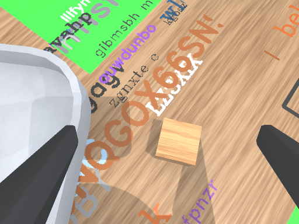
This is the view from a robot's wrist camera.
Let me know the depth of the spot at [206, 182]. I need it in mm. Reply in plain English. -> The spot at [206, 182] appears at a camera distance of 152 millimetres.
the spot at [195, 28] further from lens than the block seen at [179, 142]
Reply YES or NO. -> YES
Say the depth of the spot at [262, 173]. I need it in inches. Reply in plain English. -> The camera sees the spot at [262, 173] at a depth of 6.1 inches.
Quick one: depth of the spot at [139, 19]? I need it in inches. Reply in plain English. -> The spot at [139, 19] is at a depth of 7.8 inches.
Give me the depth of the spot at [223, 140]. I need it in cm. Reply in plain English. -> Relative to the camera, the spot at [223, 140] sits at a depth of 16.2 centimetres.
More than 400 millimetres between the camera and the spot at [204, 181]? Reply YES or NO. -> NO
